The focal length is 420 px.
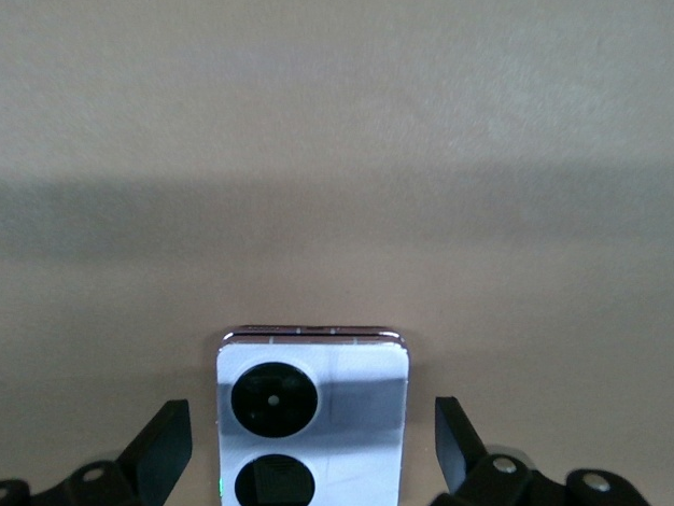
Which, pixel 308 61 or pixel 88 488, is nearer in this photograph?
pixel 88 488

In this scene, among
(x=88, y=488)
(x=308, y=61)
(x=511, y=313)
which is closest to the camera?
(x=88, y=488)

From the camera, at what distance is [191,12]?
0.451 feet

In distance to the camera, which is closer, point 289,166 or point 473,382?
point 289,166

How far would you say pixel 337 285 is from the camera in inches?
6.35

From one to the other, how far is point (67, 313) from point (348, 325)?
107 mm

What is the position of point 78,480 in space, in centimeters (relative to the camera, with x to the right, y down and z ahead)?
(-6.3, 5.5, 10.1)

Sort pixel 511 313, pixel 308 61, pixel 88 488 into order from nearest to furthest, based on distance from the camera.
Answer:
pixel 88 488 → pixel 308 61 → pixel 511 313

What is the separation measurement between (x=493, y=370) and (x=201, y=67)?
0.162 metres

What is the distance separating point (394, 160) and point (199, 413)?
0.127m

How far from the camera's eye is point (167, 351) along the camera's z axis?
6.43 inches

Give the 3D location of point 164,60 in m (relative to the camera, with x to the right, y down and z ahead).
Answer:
(-0.058, -0.065, 0.140)

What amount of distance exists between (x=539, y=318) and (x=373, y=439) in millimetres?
83

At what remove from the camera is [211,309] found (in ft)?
0.527

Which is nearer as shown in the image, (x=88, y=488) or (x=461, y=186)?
(x=88, y=488)

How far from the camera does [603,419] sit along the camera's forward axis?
0.594ft

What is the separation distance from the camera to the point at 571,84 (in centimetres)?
14.9

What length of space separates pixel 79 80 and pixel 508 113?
0.150 m

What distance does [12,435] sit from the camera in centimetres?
16.8

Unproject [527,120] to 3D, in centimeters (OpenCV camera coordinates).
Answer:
(6.9, -4.9, 15.1)

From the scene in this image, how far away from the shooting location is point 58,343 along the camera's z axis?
16.1 cm

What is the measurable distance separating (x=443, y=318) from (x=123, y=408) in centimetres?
13.4

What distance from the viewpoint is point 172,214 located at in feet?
0.498
